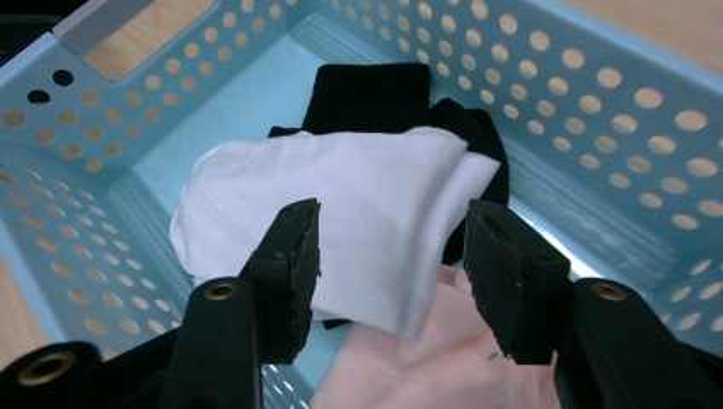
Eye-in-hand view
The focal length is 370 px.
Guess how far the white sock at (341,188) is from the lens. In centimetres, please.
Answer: Depth: 16.9 cm.
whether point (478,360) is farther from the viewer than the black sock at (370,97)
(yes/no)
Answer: No.
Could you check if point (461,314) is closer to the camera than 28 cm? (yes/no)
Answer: Yes.
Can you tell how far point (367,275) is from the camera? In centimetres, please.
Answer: It's 15.6 cm away.
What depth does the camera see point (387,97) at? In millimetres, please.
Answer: It's 211 mm away.
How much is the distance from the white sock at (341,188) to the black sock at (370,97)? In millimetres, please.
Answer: Approximately 72 mm.
